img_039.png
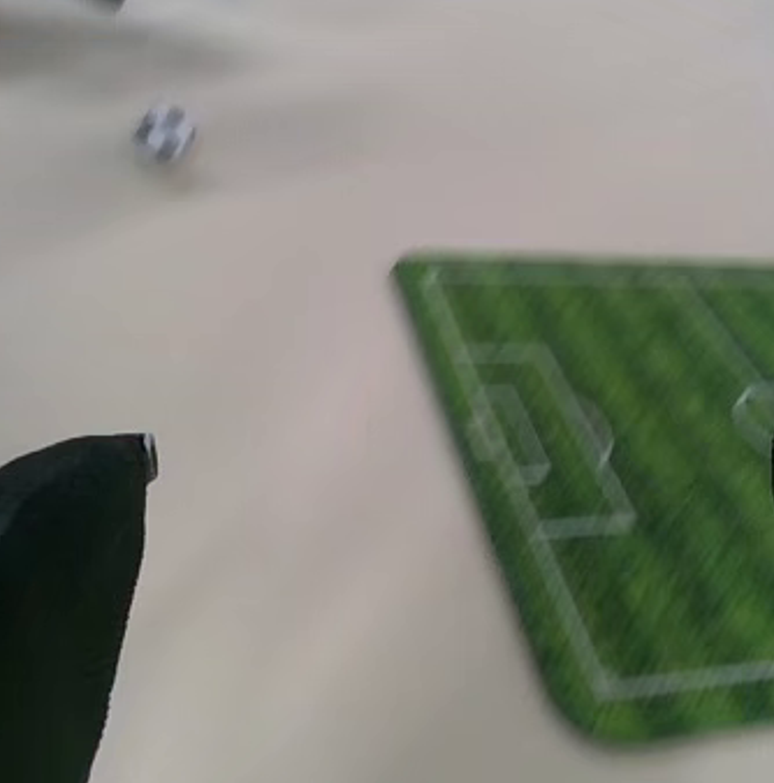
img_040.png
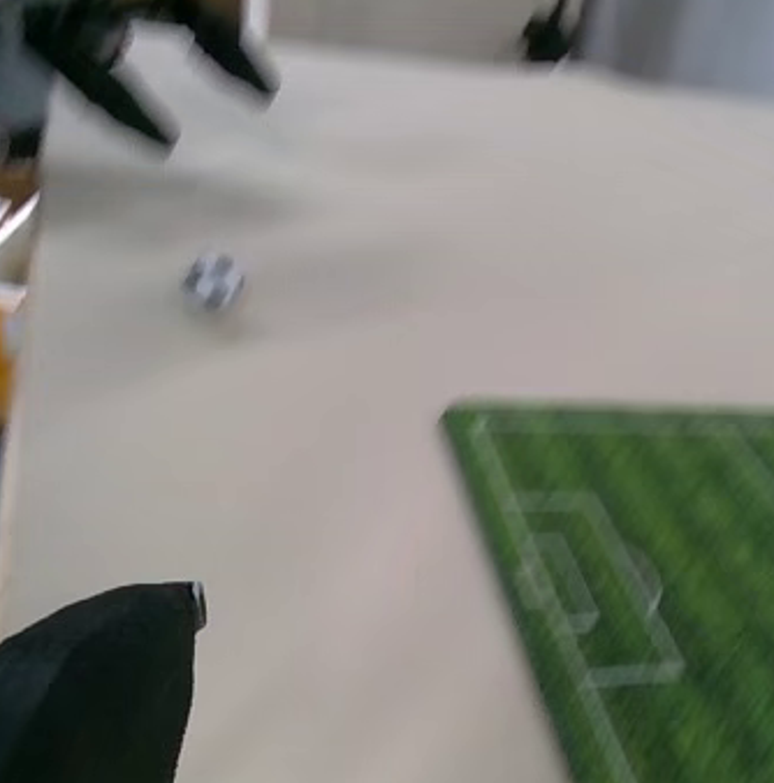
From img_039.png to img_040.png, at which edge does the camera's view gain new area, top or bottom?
Top
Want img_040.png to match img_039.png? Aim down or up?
Down
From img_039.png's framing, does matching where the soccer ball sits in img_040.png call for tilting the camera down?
No
